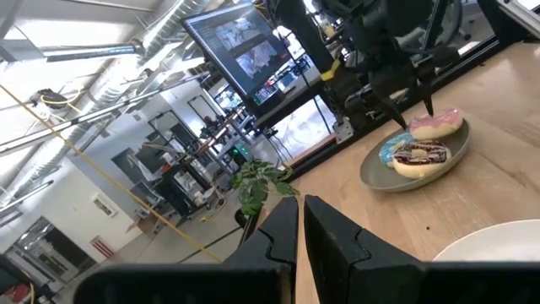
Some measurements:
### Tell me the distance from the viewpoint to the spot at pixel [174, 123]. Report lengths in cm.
About 494.0 cm.

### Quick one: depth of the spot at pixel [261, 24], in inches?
About 59.8 in.

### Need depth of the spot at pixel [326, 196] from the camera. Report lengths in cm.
About 58.8 cm.

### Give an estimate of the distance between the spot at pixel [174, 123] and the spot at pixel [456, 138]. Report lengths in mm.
About 4996 mm.

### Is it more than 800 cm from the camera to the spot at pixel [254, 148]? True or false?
False.

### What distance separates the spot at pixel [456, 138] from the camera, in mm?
About 420 mm.

